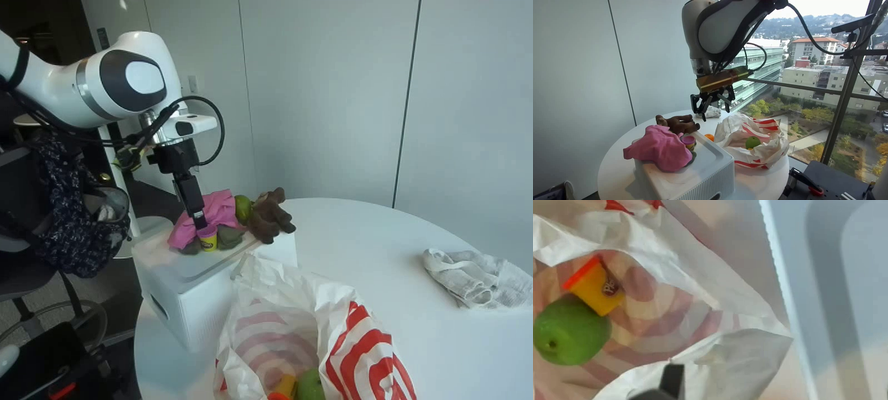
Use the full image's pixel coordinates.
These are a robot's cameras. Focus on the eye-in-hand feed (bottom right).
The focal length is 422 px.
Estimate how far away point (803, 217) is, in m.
0.264
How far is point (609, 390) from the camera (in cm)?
35.3
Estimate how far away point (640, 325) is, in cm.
51.1
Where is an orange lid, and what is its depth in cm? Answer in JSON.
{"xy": [582, 273], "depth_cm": 46.7}
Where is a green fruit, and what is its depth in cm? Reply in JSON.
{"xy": [571, 333], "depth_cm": 47.3}
